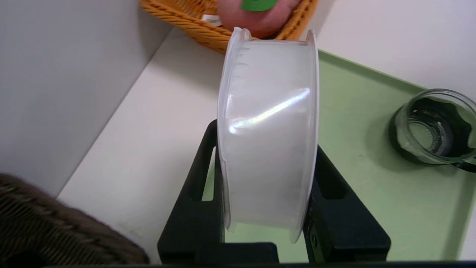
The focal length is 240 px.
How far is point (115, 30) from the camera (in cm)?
28.3
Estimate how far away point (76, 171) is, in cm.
32.0
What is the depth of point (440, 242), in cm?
24.8
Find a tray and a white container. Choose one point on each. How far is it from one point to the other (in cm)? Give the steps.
Tray: at (415, 196), depth: about 26.4 cm
White container: at (268, 97), depth: about 12.6 cm
Gap across the image: about 20.2 cm
Depth gap = 26.4 - 12.6 = 13.8 cm
Distance = sqrt(gap across the image^2 + depth gap^2) = sqrt(20.2^2 + 13.8^2) = 24.5 cm
